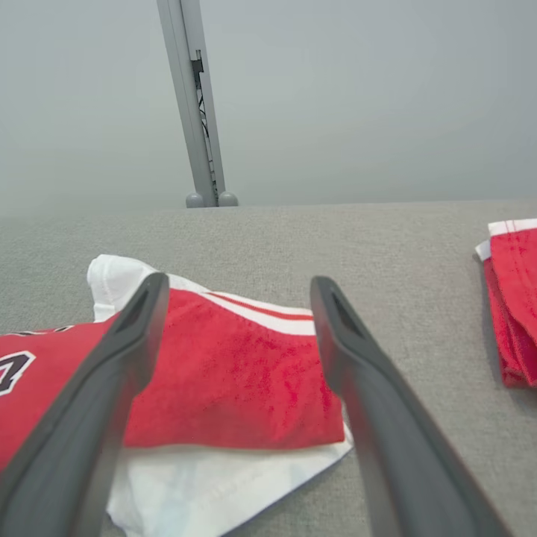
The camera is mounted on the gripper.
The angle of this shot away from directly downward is 52°.
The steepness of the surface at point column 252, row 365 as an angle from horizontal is 33°.
